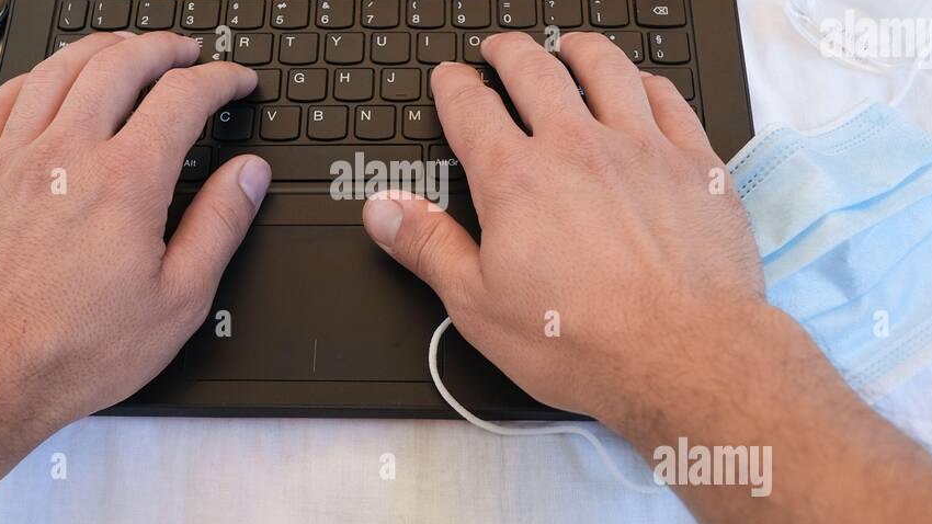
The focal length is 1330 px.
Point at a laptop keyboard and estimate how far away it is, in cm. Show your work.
Position in the image: (366, 49)
Edge pixels: (47, 49), (692, 37)
Size in pixels = sqrt((692 - 47)^2 + (49 - 37)^2) = 645 px
True size: about 26.9 cm
Depth = focal length * true size / size in pixels = 1330 * 26.9 / 645 = 55.5 cm
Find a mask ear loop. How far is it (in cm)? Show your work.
Position in the image: (526, 429)
Edge pixels: (430, 363), (660, 494)
Size in pixels = sqrt((660 - 430)^2 + (494 - 363)^2) = 265 px
True size: about 9.6 cm
Depth = focal length * true size / size in pixels = 1330 * 9.6 / 265 = 48.2 cm
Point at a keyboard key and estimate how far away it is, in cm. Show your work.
Position in the image: (321, 158)
Edge pixels: (222, 161), (422, 155)
Size in pixels = sqrt((422 - 222)^2 + (161 - 155)^2) = 200 px
True size: about 7.9 cm
Depth = focal length * true size / size in pixels = 1330 * 7.9 / 200 = 52.5 cm
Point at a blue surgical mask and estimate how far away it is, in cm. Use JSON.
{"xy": [887, 241], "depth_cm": 50.3}
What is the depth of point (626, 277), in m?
0.460
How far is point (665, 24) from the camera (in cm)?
55.4
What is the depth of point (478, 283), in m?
0.471
